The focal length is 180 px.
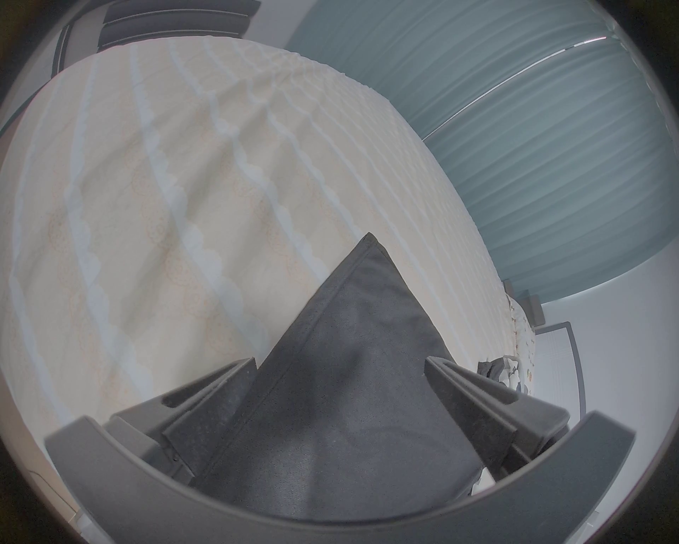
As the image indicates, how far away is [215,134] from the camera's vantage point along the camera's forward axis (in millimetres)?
132

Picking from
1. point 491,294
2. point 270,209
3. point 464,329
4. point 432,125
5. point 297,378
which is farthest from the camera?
point 432,125

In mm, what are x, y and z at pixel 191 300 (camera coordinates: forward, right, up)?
(93, -90, -17)

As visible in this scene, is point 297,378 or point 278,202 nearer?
point 297,378

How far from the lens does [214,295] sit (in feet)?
0.334

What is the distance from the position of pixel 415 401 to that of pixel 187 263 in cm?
24.9

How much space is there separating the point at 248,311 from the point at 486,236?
1.667 meters

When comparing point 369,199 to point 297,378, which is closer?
point 297,378

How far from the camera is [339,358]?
5.53 inches

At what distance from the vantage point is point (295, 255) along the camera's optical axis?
5.96 inches

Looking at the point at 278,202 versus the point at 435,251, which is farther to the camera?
the point at 435,251

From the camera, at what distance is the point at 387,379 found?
0.161 m

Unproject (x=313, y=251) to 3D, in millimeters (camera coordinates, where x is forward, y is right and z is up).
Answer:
(165, -23, 19)

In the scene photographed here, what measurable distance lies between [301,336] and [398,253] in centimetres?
18.0

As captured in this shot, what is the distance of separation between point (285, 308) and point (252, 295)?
0.026 meters

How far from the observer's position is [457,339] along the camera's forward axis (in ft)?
0.972

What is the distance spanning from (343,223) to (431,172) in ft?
2.058

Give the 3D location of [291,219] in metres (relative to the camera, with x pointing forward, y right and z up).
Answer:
(0.160, -0.043, 0.047)

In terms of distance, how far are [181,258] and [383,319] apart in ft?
0.587

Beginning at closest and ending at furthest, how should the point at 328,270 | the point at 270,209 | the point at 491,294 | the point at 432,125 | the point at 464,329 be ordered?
1. the point at 270,209
2. the point at 328,270
3. the point at 464,329
4. the point at 491,294
5. the point at 432,125

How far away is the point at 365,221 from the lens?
22.9cm

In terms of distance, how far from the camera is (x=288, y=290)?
0.139 meters

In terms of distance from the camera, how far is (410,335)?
19.8 cm
